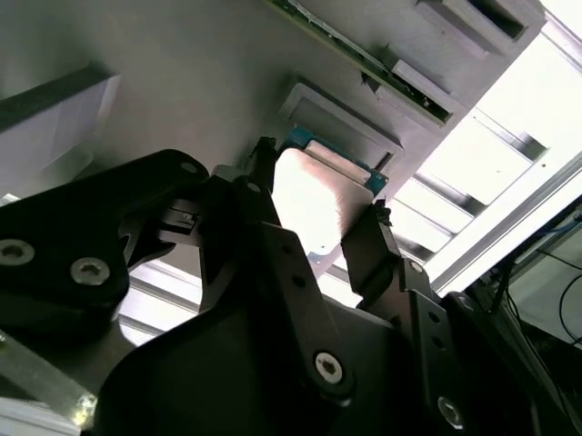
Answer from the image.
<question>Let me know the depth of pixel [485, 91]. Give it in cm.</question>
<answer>About 15.7 cm.</answer>
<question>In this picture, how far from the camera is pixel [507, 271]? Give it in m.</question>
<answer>About 1.007 m.</answer>
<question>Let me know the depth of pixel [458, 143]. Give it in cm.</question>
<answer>About 17.8 cm.</answer>
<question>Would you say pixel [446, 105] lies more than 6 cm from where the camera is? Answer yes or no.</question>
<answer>Yes.</answer>
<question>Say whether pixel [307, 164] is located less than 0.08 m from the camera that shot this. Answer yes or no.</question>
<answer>No.</answer>
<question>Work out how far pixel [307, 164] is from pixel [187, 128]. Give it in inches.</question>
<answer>About 2.7 in.</answer>
